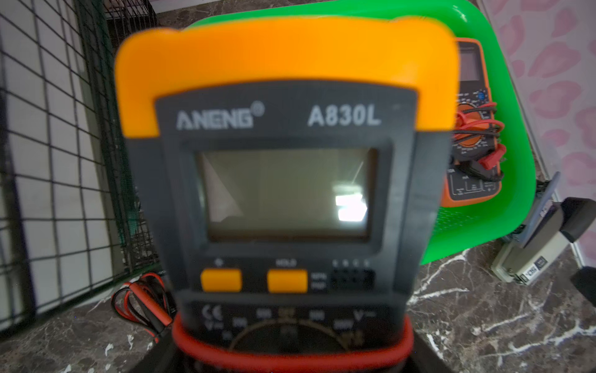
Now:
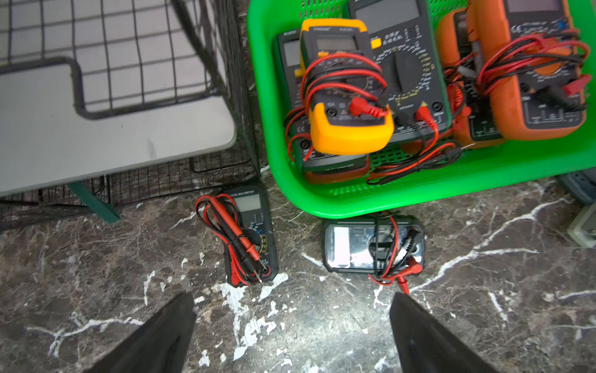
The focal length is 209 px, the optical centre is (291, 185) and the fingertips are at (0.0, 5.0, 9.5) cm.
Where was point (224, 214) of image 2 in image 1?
[147, 302]
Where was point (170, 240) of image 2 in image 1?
[90, 325]
